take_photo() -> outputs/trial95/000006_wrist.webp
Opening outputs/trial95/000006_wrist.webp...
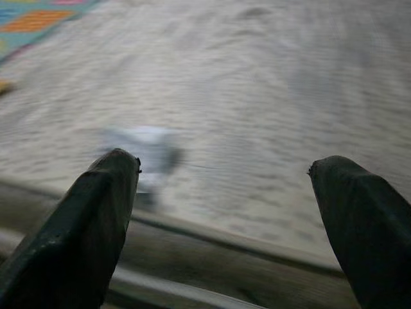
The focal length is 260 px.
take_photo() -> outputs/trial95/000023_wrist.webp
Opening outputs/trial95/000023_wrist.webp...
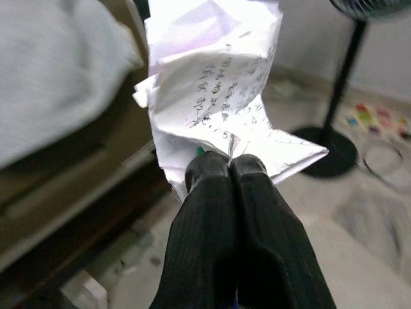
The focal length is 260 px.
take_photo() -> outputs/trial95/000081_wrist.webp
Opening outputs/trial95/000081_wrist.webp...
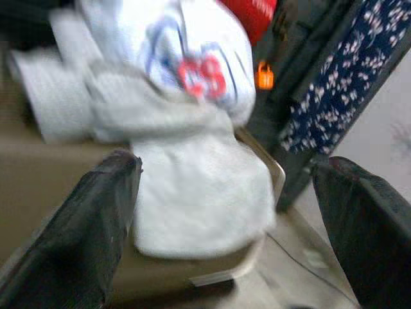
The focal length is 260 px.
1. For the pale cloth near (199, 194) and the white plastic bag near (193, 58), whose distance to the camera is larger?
white plastic bag
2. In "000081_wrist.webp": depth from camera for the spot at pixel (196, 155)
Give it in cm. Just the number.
30.4
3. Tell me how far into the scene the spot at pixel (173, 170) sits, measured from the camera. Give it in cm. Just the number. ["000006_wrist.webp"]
26.9
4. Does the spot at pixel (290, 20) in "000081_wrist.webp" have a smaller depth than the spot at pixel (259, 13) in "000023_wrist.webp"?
No.
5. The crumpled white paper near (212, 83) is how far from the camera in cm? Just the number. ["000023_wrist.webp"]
10.9
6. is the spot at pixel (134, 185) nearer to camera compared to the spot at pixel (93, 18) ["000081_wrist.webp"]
Yes.
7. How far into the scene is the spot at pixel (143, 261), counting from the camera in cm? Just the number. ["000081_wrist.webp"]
31.5
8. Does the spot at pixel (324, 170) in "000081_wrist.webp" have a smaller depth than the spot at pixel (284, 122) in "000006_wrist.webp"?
Yes.
